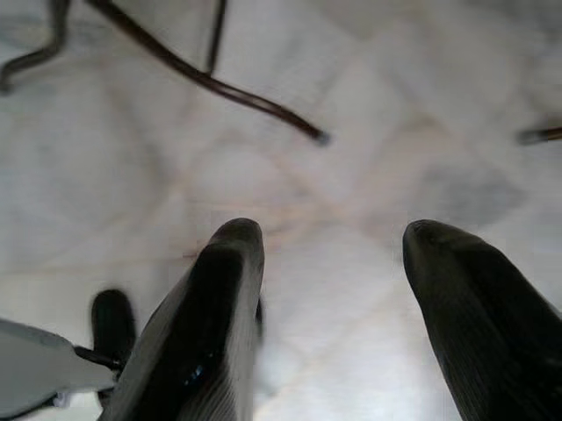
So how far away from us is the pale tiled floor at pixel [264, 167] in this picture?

approx. 643mm

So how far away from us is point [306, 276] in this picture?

approx. 609mm

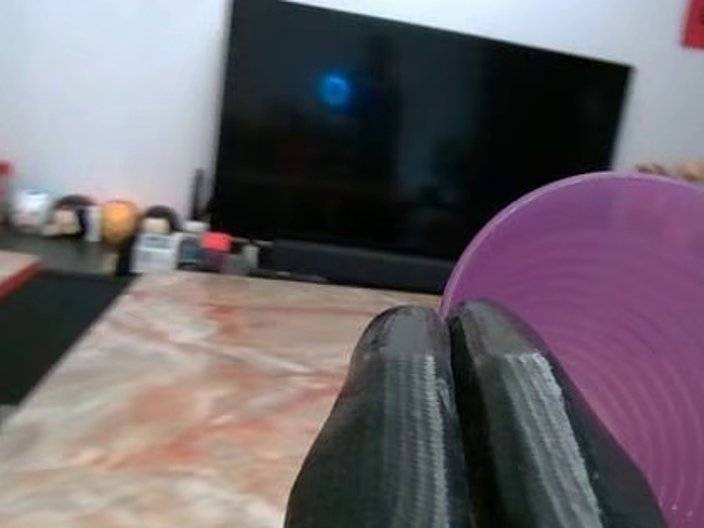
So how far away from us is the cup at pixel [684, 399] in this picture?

approx. 140mm

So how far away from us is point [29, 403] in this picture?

approx. 578mm

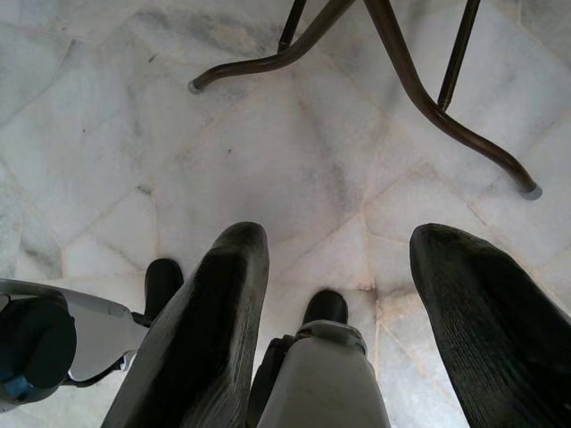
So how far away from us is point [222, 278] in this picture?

approx. 66mm

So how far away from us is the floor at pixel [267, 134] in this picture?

approx. 670mm

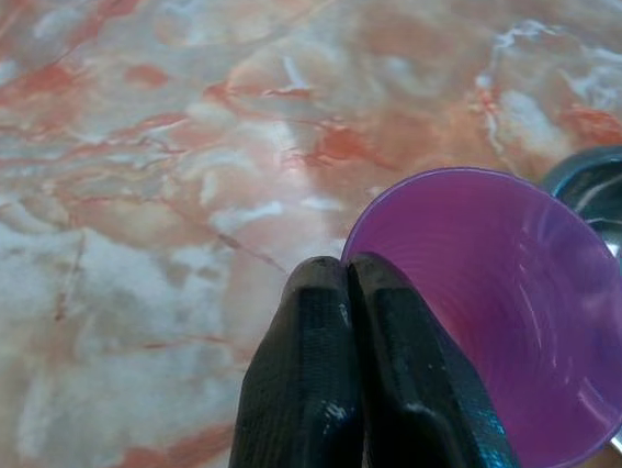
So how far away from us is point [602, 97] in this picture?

approx. 299mm

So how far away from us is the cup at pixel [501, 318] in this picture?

approx. 147mm

